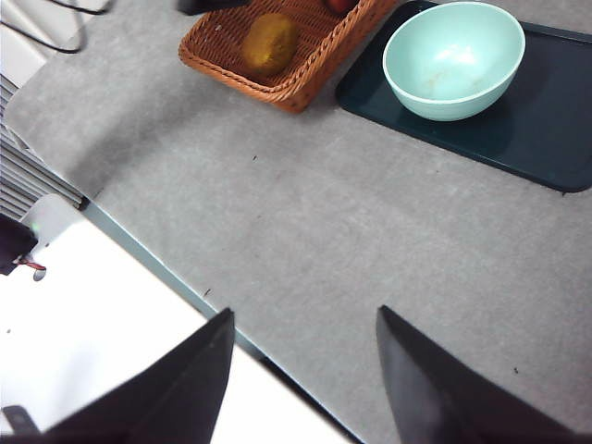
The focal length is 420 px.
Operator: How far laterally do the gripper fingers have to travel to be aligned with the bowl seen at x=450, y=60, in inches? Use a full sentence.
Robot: I need to move sideways to line up with the bowl seen at x=450, y=60, and the move is 5.9 inches right.
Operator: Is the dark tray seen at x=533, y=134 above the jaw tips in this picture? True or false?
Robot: True.
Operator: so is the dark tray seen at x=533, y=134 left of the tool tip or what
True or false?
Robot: False
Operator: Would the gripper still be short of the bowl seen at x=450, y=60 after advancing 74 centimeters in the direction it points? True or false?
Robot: False
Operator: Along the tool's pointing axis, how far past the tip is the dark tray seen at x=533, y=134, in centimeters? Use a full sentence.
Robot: Moving straight along its axis, the tool tip reaches the level of the dark tray seen at x=533, y=134 after 27.0 centimeters.
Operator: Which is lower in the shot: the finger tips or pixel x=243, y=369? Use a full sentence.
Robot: Pixel x=243, y=369 is lower in the shot.
